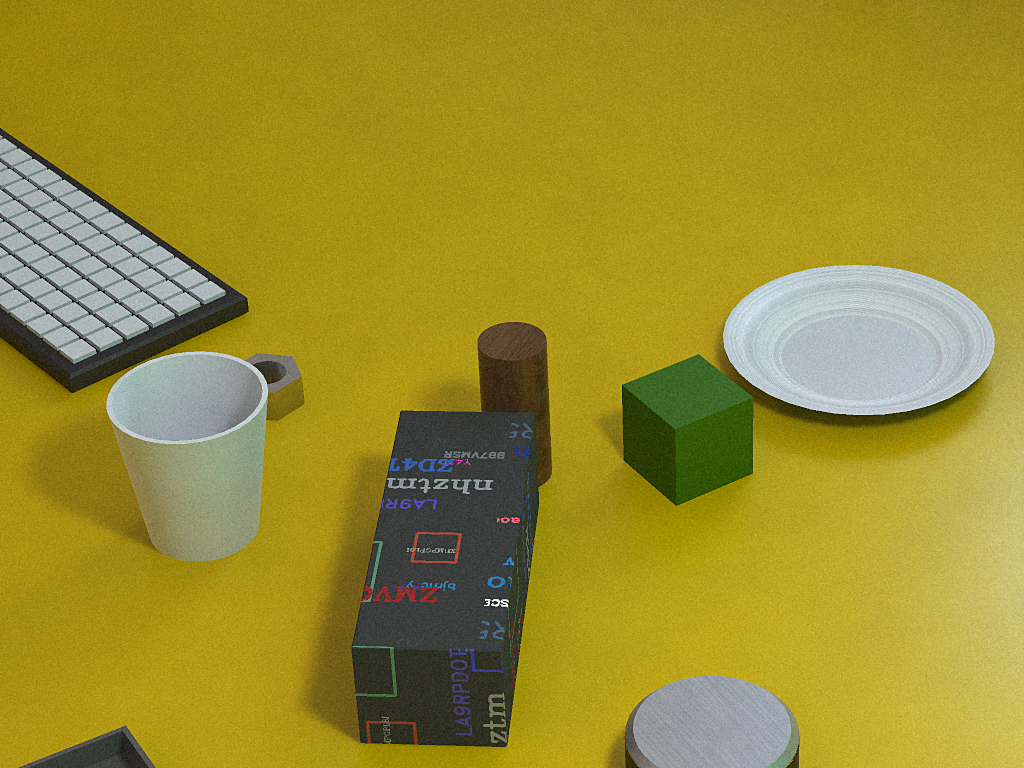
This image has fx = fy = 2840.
By my estimate, the box seen at <448, 581> is 1.44 m from the camera.
By my estimate, the plate seen at <858, 340> is 1.71 m from the camera.
By my estimate, the spot at pixel <491, 612> is 1.42 m from the camera.
By my estimate, the cube seen at <687, 429> is 1.56 m from the camera.
By my estimate, the spot at pixel <20, 306> is 1.76 m from the camera.
By my estimate, the cup seen at <196, 476> is 1.52 m from the camera.
